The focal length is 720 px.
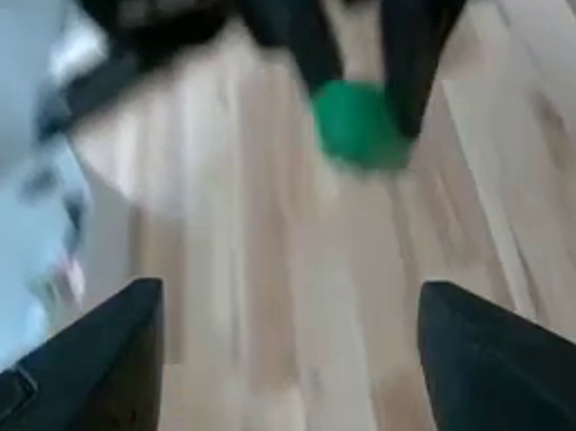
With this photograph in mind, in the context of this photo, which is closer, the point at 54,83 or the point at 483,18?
the point at 483,18

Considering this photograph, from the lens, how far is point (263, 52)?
0.25 meters

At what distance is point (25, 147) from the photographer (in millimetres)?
2899

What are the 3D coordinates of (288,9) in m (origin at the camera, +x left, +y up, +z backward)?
(0.000, 0.059, -0.207)

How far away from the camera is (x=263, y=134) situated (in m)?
0.57

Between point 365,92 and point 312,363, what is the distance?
27.7 centimetres

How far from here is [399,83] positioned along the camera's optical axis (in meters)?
0.19

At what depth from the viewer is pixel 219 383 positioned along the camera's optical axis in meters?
0.47

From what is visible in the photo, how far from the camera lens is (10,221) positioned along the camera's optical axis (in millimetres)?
642

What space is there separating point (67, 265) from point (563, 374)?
1.863 feet

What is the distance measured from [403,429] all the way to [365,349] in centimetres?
5.3

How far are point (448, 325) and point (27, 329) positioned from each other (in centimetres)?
59.3

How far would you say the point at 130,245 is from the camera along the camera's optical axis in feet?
1.96

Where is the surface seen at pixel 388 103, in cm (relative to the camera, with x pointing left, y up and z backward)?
(-2.5, 2.9, -18.8)

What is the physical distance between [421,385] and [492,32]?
0.789ft

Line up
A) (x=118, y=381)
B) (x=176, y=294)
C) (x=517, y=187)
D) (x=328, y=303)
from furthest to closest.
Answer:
(x=176, y=294) > (x=328, y=303) > (x=517, y=187) > (x=118, y=381)

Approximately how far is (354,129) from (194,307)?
14.02 inches

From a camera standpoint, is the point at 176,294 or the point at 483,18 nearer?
the point at 483,18

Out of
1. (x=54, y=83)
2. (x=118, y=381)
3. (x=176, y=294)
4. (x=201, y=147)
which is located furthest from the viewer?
(x=54, y=83)

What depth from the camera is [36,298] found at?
0.60 metres

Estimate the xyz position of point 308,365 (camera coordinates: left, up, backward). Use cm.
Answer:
(-1.1, -9.0, -43.7)

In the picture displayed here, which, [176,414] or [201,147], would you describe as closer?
[176,414]

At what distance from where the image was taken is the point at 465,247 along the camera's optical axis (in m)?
0.41
